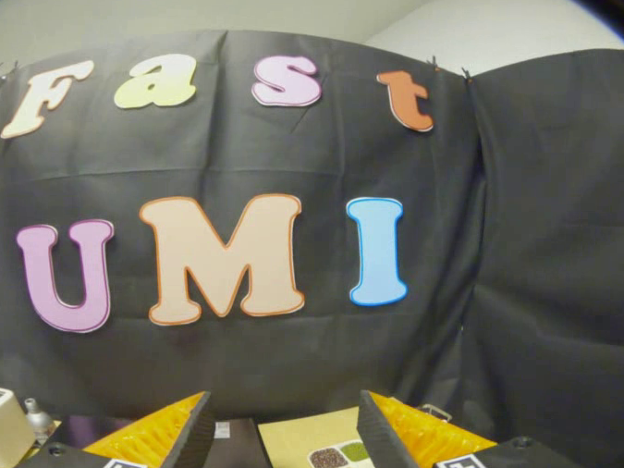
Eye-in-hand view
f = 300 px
**Question:** Please report the distance between the lens and pixel (x=356, y=355). (Unit: cm) No need to be exact.
**Answer:** 73 cm.

**Question:** Please report the distance between the lens and pixel (x=104, y=344). (Unit: cm) No need to be exact.
**Answer:** 55 cm.

**Question:** Please report the distance between the lens and pixel (x=485, y=306). (Unit: cm) No need to be exact.
**Answer:** 84 cm.

**Question:** Please report the distance between the lens and pixel (x=308, y=378). (Unit: cm) No need to be exact.
**Answer:** 69 cm.

